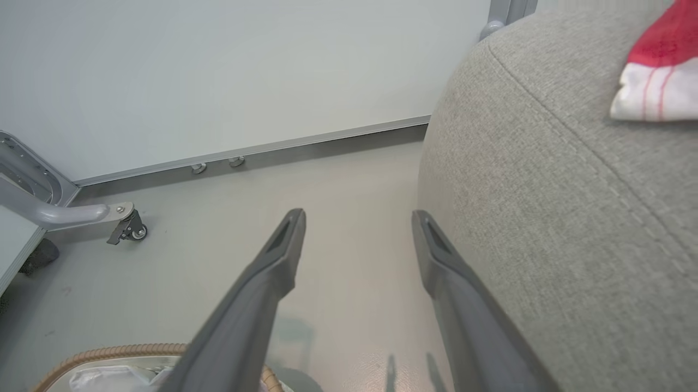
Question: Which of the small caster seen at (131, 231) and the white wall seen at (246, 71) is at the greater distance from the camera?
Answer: small caster

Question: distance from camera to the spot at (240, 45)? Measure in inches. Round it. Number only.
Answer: 17

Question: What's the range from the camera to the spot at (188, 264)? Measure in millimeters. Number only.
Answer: 507

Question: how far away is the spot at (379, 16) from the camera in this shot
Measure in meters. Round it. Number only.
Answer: 0.41

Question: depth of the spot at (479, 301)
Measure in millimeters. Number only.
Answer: 68

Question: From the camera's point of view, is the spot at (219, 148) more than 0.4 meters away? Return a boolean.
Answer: true

